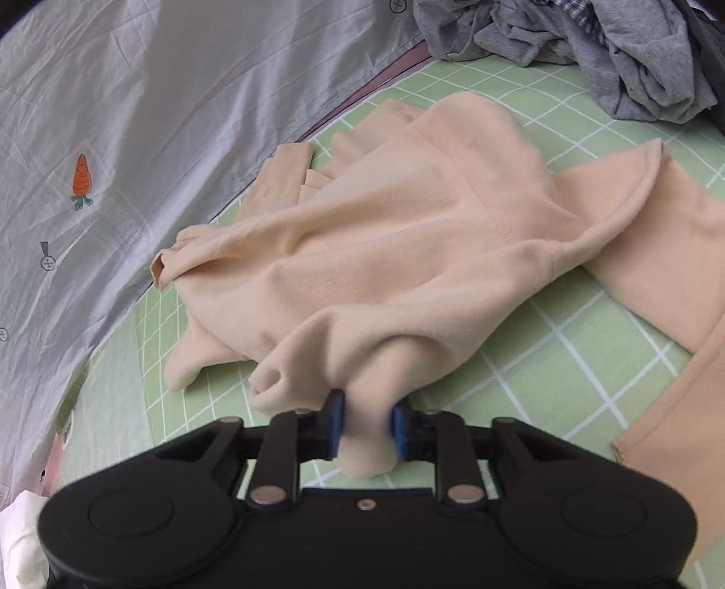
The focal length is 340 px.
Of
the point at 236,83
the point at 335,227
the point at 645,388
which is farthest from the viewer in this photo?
the point at 236,83

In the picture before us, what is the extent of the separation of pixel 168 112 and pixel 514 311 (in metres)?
0.402

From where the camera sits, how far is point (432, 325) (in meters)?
0.122

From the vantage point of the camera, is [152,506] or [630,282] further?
[630,282]

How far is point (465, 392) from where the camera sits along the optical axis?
0.162 m

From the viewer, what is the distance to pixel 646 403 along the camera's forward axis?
0.379 ft

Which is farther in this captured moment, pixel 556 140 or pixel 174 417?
pixel 174 417

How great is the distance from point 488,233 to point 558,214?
34 mm

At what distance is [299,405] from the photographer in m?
0.141

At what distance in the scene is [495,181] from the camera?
14.4cm

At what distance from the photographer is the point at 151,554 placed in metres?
0.034

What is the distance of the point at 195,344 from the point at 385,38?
0.395 metres

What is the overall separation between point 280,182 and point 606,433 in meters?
0.349

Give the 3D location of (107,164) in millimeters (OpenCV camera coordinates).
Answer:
(-317, -181, 282)

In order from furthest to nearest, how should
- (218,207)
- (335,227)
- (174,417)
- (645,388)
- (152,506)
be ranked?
(218,207)
(174,417)
(335,227)
(645,388)
(152,506)

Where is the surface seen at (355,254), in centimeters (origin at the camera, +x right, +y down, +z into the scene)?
(-0.7, -2.9, 16.0)

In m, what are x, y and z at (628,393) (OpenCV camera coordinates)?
(0.121, 0.037, 0.122)

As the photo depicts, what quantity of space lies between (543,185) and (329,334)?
11.6cm

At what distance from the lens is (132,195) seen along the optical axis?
32.9 cm

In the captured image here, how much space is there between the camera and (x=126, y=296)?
0.398 m

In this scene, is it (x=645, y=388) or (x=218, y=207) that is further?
(x=218, y=207)

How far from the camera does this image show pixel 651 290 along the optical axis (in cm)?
12.7

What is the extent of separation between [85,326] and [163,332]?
24.2 cm
